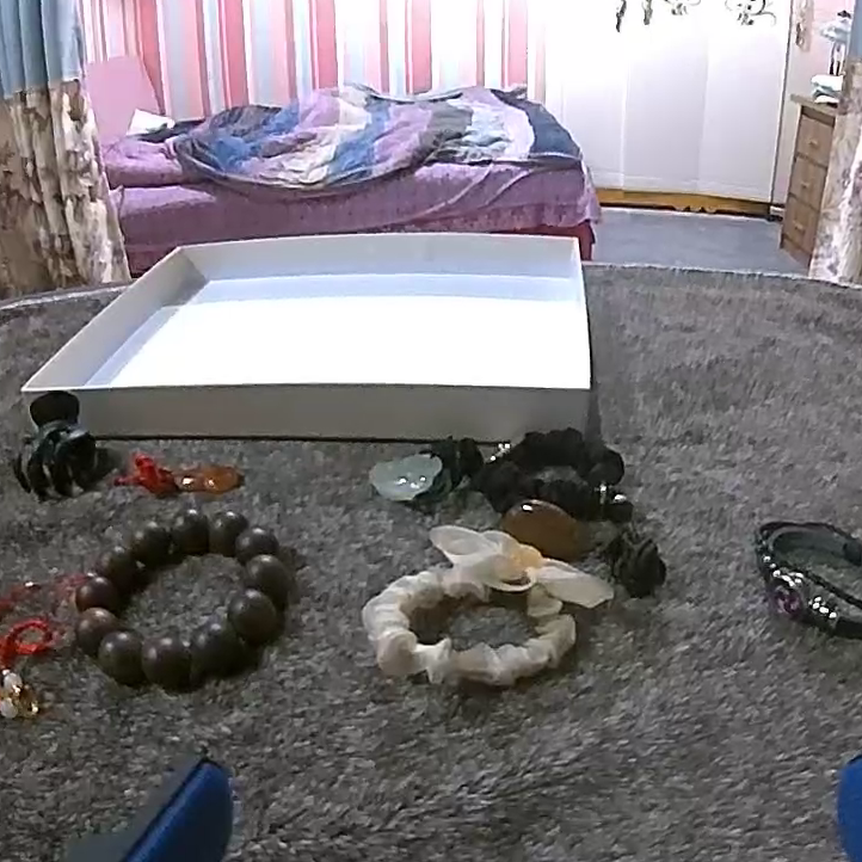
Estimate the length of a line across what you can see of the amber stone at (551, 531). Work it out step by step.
Real size: about 3.7 cm
Opposite edges: (510, 509), (588, 551)
Size in pixels = sqrt((588 - 510)^2 + (551 - 509)^2) = 89 px
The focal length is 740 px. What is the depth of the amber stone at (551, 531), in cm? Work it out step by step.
Distance from the camera = focal length * real size / size in pixels = 740 * 3.7 / 89 = 30.8 cm
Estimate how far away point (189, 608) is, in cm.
27.8
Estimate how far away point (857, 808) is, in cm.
10.2
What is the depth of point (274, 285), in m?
0.533
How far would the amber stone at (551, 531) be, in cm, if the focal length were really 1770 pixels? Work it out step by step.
Distance from the camera = focal length * real size / size in pixels = 1770 * 3.7 / 89 = 73.6 cm
